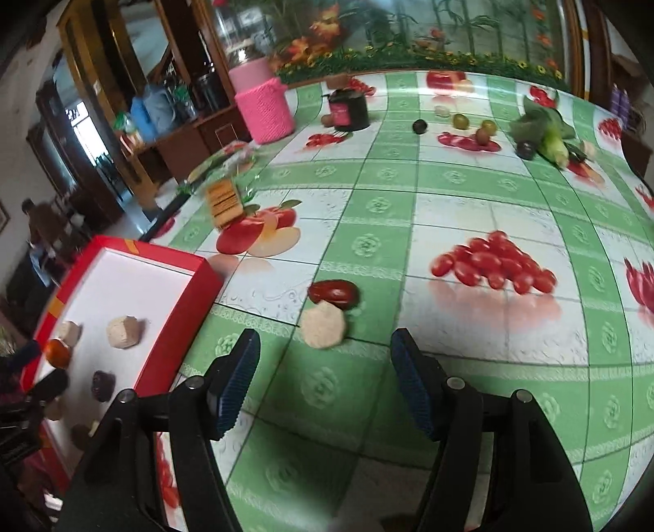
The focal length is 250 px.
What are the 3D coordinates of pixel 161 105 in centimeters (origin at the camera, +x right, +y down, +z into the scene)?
(-91.4, -91.9, 96.2)

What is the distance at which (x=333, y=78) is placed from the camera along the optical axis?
10.79 inches

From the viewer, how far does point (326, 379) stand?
0.124 meters

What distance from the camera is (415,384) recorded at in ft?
0.257

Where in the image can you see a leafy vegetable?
[548, 131]

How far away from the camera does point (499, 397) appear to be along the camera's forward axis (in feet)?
0.216

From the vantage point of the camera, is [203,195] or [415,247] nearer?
[415,247]

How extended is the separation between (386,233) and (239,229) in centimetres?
13.6

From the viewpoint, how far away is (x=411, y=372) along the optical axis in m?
0.084

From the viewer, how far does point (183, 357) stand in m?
0.149

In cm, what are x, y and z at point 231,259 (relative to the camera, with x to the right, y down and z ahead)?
(-7.8, -0.9, 20.2)

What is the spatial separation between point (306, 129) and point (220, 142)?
3.523 ft

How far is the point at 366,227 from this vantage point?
18.8 centimetres

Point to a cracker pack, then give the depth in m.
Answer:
(223, 201), 0.252 m

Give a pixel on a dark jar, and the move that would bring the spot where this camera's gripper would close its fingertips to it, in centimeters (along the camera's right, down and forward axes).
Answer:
(350, 111), offset (3.5, -26.0, 17.5)

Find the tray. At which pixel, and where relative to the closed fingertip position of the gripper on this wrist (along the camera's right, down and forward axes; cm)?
(196, 295), offset (-8.9, -1.9, 2.8)

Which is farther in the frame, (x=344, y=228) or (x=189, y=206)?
(x=189, y=206)

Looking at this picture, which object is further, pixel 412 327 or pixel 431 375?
pixel 412 327

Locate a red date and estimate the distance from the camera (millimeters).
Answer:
(334, 293), 142 millimeters

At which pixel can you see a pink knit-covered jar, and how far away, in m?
[264, 104], 0.317 m

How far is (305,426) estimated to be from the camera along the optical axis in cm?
10.9

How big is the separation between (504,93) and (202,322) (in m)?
0.551

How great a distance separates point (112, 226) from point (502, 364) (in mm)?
3948
